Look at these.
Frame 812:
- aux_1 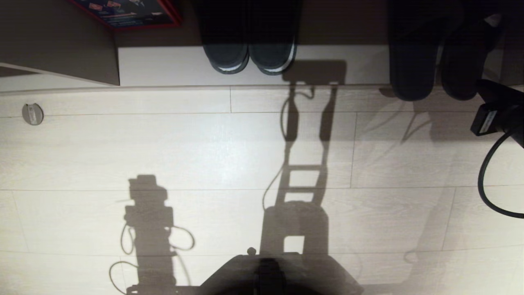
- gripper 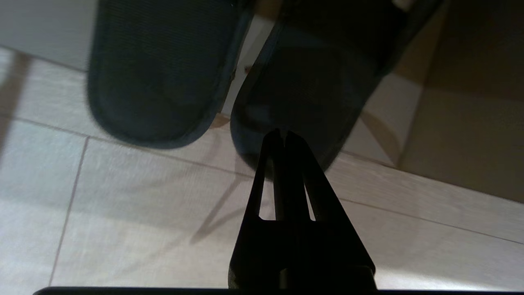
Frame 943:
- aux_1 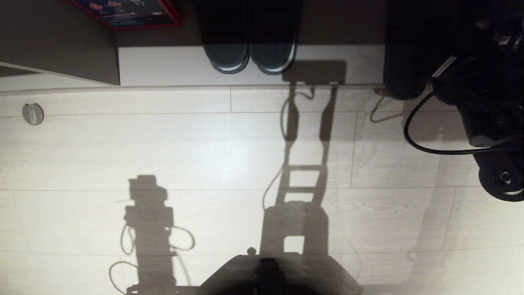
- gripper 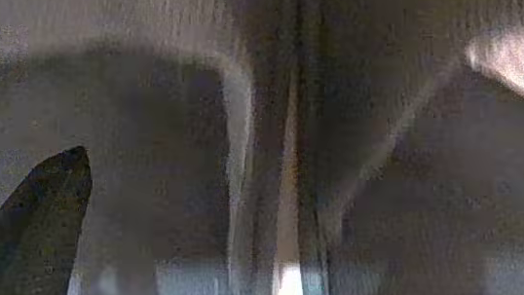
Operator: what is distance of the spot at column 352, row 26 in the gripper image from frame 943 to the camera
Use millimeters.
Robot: 163
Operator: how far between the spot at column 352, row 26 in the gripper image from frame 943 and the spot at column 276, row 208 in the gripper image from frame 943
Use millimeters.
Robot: 51
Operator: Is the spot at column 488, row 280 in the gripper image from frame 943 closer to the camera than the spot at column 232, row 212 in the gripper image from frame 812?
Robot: yes
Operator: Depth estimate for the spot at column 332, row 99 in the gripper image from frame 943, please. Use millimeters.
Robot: 161
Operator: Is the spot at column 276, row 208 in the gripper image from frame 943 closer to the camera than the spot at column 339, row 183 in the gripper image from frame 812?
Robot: yes
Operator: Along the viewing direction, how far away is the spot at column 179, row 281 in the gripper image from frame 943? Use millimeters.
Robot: 147
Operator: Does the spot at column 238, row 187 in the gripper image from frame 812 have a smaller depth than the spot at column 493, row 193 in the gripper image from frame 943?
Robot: no
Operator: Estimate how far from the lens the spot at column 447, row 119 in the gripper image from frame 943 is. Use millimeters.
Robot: 161
